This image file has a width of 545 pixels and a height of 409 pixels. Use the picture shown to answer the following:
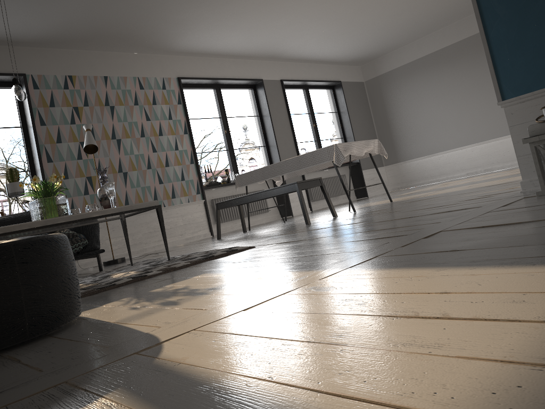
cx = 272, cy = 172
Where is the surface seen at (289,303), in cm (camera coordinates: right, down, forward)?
(5, 35, 125)

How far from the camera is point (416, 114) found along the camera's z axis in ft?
33.1

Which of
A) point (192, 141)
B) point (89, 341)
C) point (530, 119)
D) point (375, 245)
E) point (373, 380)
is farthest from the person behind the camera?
point (192, 141)

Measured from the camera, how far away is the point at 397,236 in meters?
2.20

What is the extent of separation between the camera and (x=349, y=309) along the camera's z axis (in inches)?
41.4

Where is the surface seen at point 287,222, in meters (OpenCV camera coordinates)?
(0.21, 0.68, 6.38)

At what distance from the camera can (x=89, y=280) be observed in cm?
347

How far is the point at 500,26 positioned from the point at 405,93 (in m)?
7.44

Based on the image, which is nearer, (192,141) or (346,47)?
(192,141)

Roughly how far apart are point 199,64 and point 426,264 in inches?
281

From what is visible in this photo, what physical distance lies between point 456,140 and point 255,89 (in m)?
4.18

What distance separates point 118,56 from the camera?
7025 mm

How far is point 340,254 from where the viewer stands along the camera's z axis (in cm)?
201

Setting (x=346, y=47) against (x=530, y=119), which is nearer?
(x=530, y=119)

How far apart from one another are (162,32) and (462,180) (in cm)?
536

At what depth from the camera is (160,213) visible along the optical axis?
371 centimetres

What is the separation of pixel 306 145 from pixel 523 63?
51807 mm

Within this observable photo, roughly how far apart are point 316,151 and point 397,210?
1631 millimetres

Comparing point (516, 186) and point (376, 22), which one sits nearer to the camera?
point (516, 186)

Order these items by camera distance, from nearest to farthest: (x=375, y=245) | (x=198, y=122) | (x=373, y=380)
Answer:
(x=373, y=380), (x=375, y=245), (x=198, y=122)

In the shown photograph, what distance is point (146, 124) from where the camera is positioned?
7103 millimetres

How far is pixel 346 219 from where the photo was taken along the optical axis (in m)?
4.35

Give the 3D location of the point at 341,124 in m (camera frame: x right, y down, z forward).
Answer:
(1.54, -1.05, 10.44)
